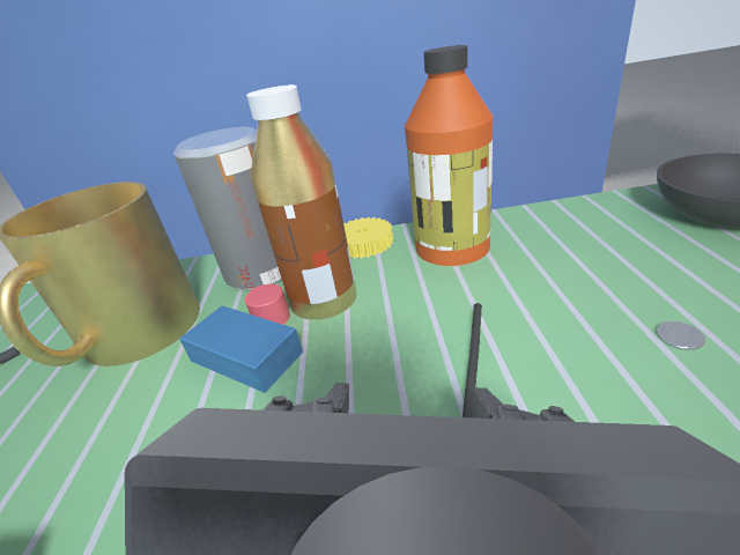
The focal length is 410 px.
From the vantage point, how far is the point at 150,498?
0.220ft

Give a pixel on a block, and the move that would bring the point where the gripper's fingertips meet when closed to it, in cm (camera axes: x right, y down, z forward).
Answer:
(243, 347), offset (-9.5, -0.6, 9.0)

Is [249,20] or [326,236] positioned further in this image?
[249,20]

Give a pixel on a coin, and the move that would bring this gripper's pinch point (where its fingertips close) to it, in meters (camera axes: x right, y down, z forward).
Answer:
[680, 335], offset (0.166, -0.015, 0.075)

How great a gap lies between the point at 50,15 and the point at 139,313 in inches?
19.64

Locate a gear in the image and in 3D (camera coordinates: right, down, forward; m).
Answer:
[368,236], at (-0.002, -0.038, 0.377)

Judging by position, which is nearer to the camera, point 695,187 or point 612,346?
point 612,346

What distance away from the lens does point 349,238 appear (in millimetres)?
379

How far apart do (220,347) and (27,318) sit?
0.238m

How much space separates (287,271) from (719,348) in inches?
10.45

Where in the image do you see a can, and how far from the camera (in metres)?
[229,205], 0.307 metres

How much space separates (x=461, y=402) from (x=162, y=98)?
59.3cm

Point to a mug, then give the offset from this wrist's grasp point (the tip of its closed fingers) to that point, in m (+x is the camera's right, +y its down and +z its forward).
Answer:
(97, 276), offset (-0.188, -0.050, 0.093)

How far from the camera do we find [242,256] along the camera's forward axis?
0.330 metres

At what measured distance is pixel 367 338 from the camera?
0.282 meters

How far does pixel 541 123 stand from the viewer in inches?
25.20

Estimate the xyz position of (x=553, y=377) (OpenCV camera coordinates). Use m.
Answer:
(0.103, 0.056, 0.232)

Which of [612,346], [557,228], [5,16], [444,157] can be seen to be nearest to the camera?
[612,346]

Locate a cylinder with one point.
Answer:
(268, 303)

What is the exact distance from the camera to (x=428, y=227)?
331 millimetres

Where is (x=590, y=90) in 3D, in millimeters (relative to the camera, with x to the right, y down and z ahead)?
(331, -281, 619)

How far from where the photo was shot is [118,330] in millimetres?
280

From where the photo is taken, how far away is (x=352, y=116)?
615 millimetres
